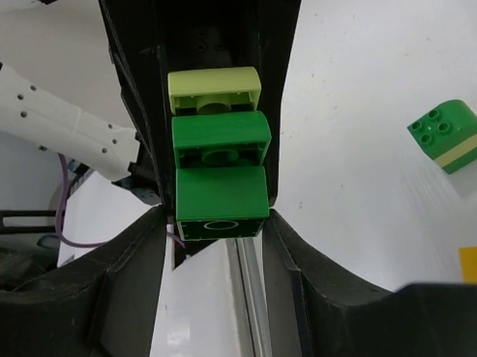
Okay, and how long is the dark green lego @ (227, 139) in mm?
Answer:
31
From this photo, how wide is the dark green lego @ (227, 139) in mm?
Answer:
18
At what distance from the camera does the dark green lego @ (227, 139) appear in mm?
Answer:
123
